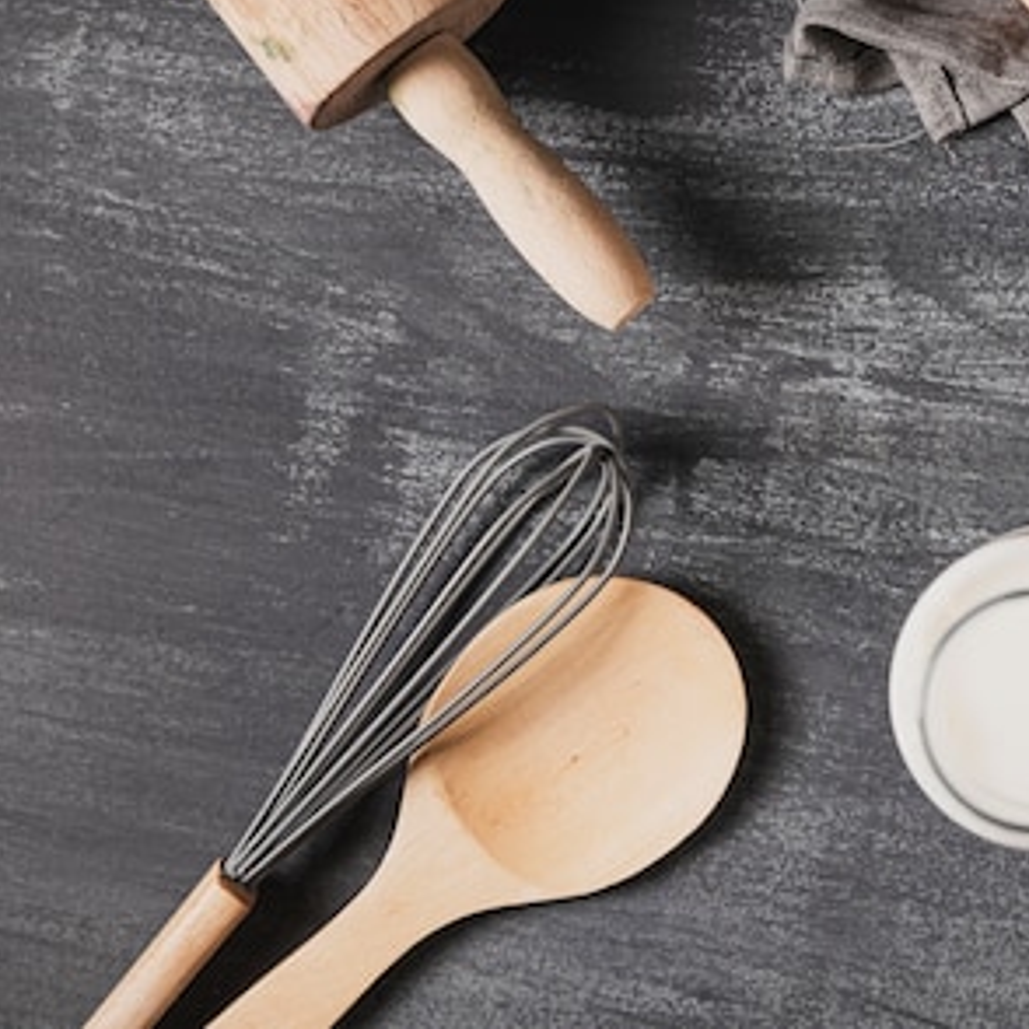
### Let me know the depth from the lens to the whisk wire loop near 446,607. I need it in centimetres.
86.2 centimetres

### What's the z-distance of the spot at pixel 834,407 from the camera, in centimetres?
86.3 centimetres

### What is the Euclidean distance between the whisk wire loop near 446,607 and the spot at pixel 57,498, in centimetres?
10.6 centimetres

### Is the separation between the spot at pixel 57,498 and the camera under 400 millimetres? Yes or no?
no

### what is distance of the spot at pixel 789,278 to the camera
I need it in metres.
0.864 metres

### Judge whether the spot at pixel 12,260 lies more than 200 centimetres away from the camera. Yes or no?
no

